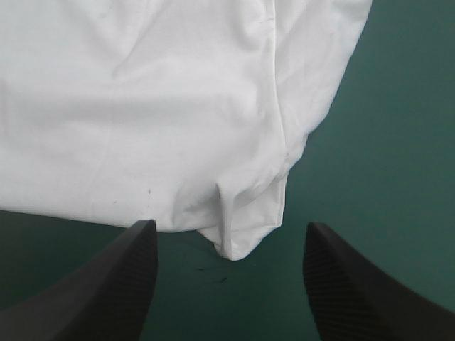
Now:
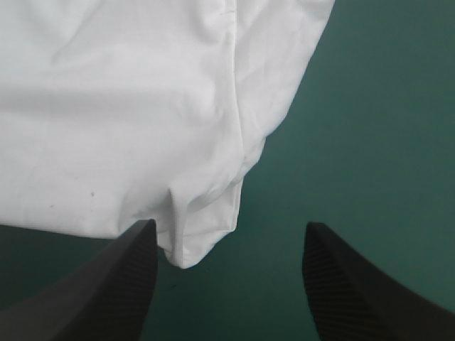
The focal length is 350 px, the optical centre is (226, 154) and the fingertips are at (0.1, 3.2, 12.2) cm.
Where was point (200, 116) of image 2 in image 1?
[243, 117]
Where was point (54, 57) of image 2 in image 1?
[114, 71]
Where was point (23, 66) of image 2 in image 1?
[88, 80]
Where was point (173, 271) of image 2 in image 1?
[224, 264]
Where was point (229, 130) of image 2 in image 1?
[272, 128]
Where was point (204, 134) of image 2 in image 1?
[248, 133]
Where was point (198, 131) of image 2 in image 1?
[242, 131]
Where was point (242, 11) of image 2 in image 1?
[281, 18]
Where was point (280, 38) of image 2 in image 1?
[319, 40]
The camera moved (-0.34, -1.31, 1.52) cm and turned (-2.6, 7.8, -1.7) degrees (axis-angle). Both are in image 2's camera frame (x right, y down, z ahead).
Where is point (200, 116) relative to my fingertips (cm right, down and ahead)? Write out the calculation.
Same point in image 1: (243, 117)
Lens distortion: small
Corrected for the turn = (243, 117) rotated by (2.6, -7.8, 1.7) degrees = (197, 101)
Disparity in y = 101 − 116 = -15 px
Pixels from centre = 101 − 154 = -53 px
Depth = (focal length × move down − pixels from centre × move ahead) ÷ disparity = (350 × (-1.31) − (-53) × 1.52) ÷ (-15) = (-458.5 − (-80.56)) ÷ (-15) = -377.94 ÷ (-15) = 25.2 cm
Right of the camera = (x − centre x) × depth ÷ focal length = (200 − 226) × 25.2 ÷ 350 = -1.9 cm
Down from the camera = (y − centre y) × depth ÷ focal length = (116 − 154) × 25.2 ÷ 350 = -2.7 cm
Offset = (right, down, depth) − fingertips = (-1.9, -2.7, 25.2) − (0.1, 3.2, 12.2) = (-2.0, -5.9, 13.0) cm
Would closing now pinch that exact spot? no
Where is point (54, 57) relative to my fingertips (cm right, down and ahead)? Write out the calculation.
Same point in image 1: (114, 71)
Lens distortion: small
Corrected for the turn = (114, 71) rotated by (2.6, -7.8, 1.7) degrees = (60, 45)
Disparity in y = 45 − 57 = -12 px
Pixels from centre = 45 − 154 = -109 px
Depth = (focal length × move down − pixels from centre × move ahead) ÷ disparity = (350 × (-1.31) − (-109) × 1.52) ÷ (-12) = (-458.5 − (-165.68)) ÷ (-12) = -292.82 ÷ (-12) = 24.4 cm
Right of the camera = (x − centre x) × depth ÷ focal length = (54 − 226) × 24.4 ÷ 350 = -12.0 cm
Down from the camera = (y − centre y) × depth ÷ focal length = (57 − 154) × 24.4 ÷ 350 = -6.8 cm
Offset = (right, down, depth) − fingertips = (-12.0, -6.8, 24.4) − (0.1, 3.2, 12.2) = (-12.1, -10.0, 12.2) cm
Would closing now pinch that exact spot? no
